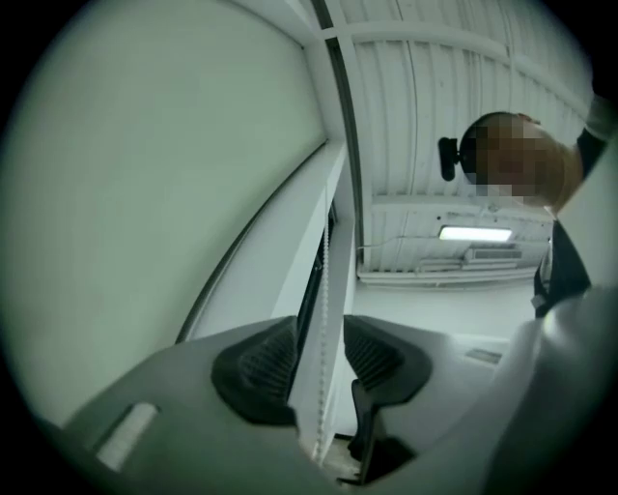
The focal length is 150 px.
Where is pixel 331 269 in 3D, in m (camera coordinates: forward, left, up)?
(1.183, -0.152, -0.203)

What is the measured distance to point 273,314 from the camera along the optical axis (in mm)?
199

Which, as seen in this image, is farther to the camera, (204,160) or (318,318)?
(318,318)

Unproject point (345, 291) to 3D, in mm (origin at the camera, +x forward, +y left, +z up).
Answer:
(1025, -234, -344)

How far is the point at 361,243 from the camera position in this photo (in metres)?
2.04

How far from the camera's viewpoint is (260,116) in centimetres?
32.4

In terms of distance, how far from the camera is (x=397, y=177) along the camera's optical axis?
1329 mm

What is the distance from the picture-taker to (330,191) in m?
0.51

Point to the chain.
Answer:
[323,289]

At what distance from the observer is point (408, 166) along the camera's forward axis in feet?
3.98

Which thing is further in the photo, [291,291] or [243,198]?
[243,198]

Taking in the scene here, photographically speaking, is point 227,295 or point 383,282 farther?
point 383,282

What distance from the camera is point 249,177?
326 mm

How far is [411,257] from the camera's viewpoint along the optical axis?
2.13 metres

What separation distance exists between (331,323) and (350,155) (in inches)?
55.19

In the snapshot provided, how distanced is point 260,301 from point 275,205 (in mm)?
296

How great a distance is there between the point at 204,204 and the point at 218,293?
0.552 ft

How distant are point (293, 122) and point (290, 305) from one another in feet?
2.21
